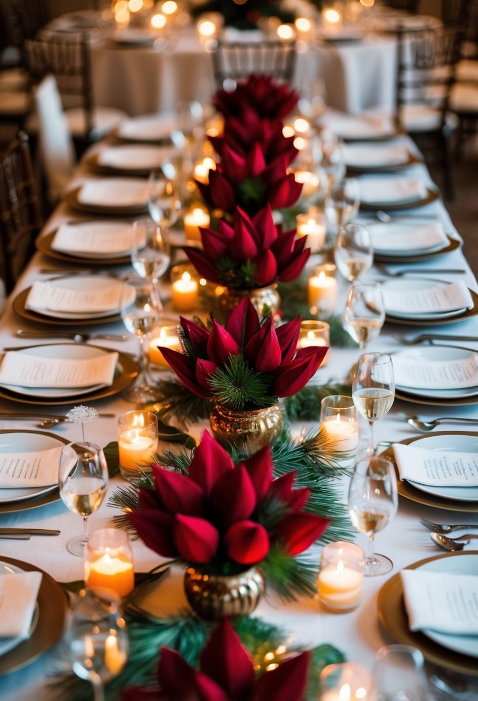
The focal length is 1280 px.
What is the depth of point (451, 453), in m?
2.39
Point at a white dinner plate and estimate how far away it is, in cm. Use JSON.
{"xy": [418, 286], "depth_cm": 305.5}
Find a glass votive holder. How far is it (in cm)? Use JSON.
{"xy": [341, 576], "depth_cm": 205.6}
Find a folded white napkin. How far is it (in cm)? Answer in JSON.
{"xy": [428, 298], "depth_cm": 297.5}
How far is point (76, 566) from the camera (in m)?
2.15
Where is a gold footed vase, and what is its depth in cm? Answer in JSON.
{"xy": [224, 592], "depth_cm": 195.0}
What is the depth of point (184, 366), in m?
2.29
